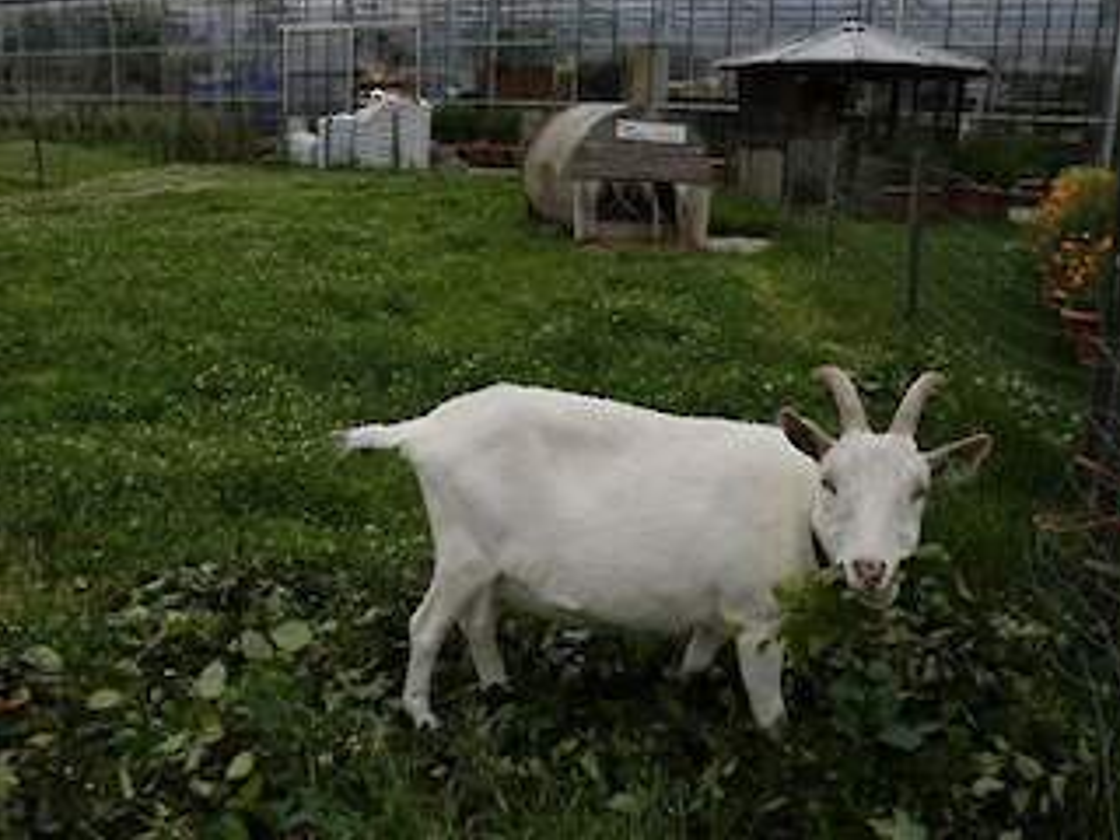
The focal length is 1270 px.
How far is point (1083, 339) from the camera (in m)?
8.195
